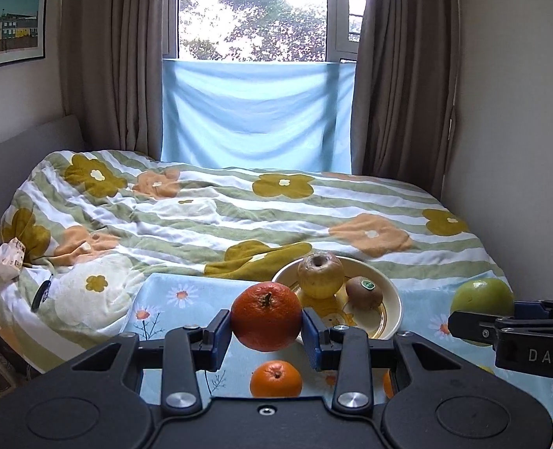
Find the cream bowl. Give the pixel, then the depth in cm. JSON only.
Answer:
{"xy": [391, 300], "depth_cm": 41.6}

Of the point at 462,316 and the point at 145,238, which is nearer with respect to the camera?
the point at 462,316

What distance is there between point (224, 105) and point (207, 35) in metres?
0.465

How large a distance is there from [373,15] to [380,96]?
0.463m

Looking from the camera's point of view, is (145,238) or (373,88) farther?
(373,88)

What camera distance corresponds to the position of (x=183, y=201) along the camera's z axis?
3.757ft

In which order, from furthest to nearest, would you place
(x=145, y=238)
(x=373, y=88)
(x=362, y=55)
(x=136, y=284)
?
(x=373, y=88)
(x=362, y=55)
(x=145, y=238)
(x=136, y=284)

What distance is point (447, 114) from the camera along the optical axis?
1.291 meters

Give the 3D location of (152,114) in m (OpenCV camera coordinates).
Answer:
(-0.711, -0.653, 1.509)

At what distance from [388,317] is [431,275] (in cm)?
47.8

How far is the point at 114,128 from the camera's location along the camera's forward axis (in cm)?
143.9

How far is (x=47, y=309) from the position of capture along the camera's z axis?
0.595m

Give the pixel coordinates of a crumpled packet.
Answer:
(9, 257)

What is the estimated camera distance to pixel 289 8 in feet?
4.369

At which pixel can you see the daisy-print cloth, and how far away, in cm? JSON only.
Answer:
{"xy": [178, 304], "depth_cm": 42.8}

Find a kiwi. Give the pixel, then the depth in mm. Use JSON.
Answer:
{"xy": [364, 292], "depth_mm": 411}

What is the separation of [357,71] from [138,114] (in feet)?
3.988

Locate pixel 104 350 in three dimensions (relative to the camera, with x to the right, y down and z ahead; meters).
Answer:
(-0.058, 0.041, 0.079)

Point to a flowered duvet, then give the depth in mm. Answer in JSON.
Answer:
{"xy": [233, 214], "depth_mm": 1078}

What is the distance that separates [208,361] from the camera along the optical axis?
100 mm

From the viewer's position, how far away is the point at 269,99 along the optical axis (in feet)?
5.133

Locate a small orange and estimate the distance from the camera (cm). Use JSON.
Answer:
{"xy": [276, 378], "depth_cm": 28.2}

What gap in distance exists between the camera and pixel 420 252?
2.886 feet
